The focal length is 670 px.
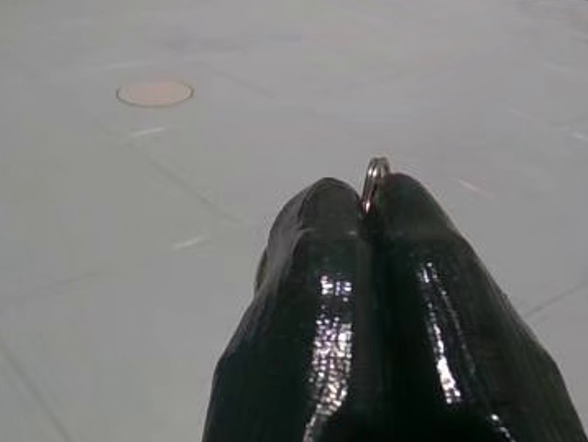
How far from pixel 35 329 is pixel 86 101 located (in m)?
0.22

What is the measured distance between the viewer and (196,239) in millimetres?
309

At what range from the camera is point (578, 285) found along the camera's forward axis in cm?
29.6

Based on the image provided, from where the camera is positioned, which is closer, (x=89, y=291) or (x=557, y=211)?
(x=89, y=291)

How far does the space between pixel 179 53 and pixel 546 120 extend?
28.1 centimetres

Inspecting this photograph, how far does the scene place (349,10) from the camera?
763 millimetres

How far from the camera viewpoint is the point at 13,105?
16.58 inches

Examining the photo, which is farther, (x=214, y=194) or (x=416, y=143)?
(x=416, y=143)

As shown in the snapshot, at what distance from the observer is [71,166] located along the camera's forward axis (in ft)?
1.18

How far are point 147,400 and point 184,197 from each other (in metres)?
0.13

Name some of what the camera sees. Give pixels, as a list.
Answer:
- small metal key ring [375, 178]

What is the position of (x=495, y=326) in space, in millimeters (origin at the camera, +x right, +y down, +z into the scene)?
(20, 10, 66)

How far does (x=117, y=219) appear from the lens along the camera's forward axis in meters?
0.32

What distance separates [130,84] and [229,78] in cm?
7.1

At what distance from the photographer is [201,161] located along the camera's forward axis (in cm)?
37.3

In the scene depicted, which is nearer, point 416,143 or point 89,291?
point 89,291

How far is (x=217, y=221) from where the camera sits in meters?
0.32

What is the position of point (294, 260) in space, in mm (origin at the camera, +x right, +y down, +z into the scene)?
(0, 4, 72)
